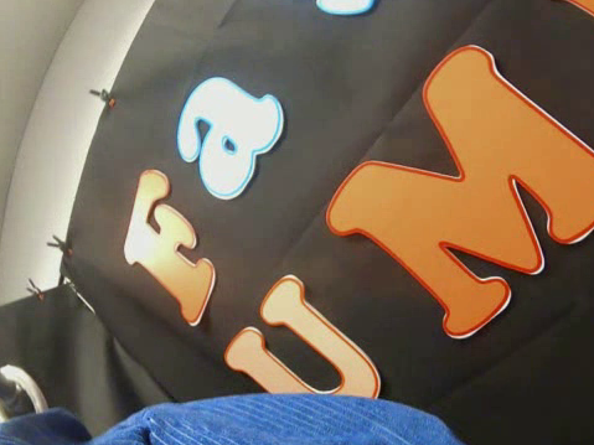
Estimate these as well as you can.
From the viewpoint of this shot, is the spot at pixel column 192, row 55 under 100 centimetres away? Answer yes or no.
yes

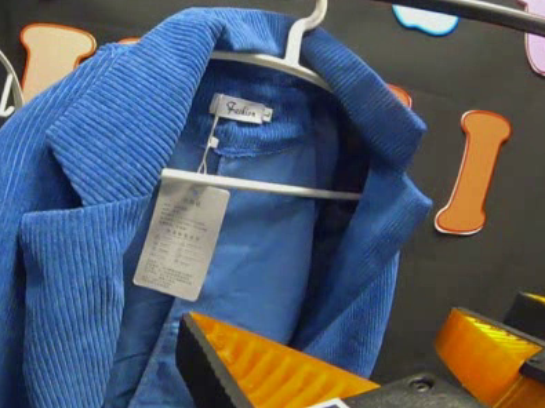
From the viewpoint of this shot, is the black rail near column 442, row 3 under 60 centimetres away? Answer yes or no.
yes

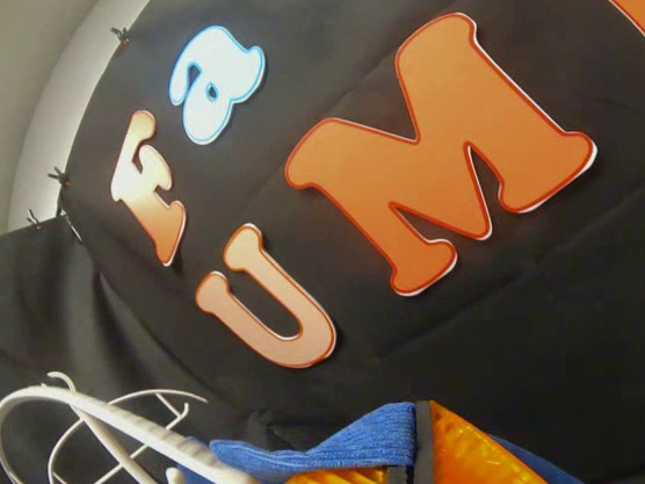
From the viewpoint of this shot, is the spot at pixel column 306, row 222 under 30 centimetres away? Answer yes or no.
no

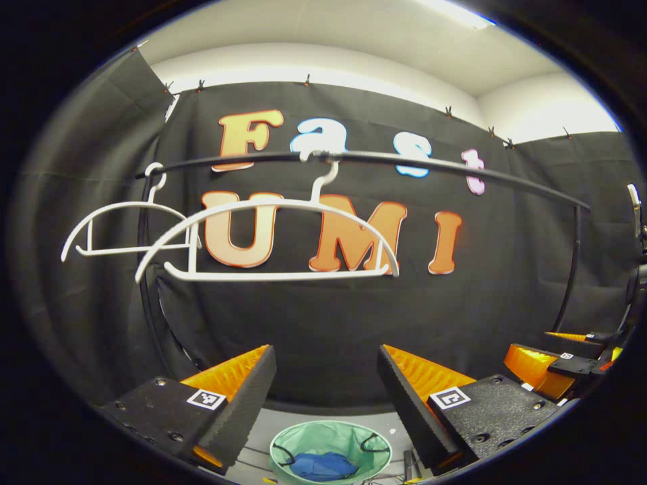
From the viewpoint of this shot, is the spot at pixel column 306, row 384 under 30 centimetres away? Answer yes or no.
no

